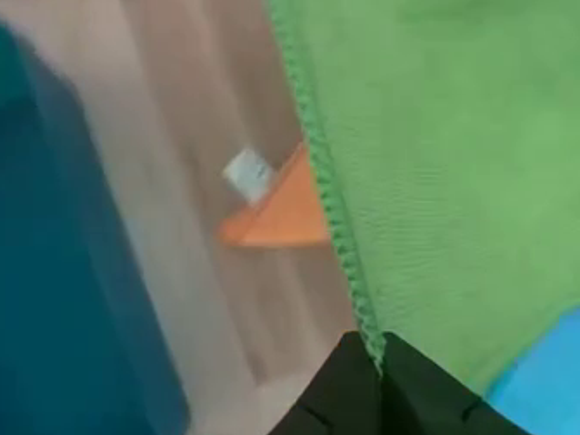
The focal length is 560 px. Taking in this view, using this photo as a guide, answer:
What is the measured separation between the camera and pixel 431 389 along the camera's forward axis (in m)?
0.077

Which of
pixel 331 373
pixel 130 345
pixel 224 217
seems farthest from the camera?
pixel 224 217

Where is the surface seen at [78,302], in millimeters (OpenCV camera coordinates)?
(-127, 52, 343)

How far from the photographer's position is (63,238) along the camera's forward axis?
34.7 cm

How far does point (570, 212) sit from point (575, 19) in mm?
100

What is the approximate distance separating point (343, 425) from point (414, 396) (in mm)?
14

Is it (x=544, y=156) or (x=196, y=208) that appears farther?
(x=196, y=208)

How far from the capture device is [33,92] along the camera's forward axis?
281 mm

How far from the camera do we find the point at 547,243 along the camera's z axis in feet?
0.939

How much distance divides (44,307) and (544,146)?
0.990 feet

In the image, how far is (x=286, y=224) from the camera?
0.318 m

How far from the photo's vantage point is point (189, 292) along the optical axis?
0.335 meters

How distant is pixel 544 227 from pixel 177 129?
0.214m

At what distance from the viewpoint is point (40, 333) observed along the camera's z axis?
0.345 meters

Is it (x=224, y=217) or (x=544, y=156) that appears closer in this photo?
(x=544, y=156)

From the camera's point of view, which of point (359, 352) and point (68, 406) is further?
point (68, 406)

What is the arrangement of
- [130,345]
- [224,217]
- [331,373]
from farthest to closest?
[224,217] → [130,345] → [331,373]

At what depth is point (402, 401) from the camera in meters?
0.076

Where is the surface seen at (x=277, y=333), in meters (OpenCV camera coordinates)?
(-0.007, 0.068, 0.325)

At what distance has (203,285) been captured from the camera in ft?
1.095

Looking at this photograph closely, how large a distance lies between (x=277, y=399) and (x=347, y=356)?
0.811ft

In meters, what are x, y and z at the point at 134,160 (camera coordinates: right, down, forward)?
(-0.093, -0.034, 0.345)

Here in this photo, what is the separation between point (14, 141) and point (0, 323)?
112 millimetres
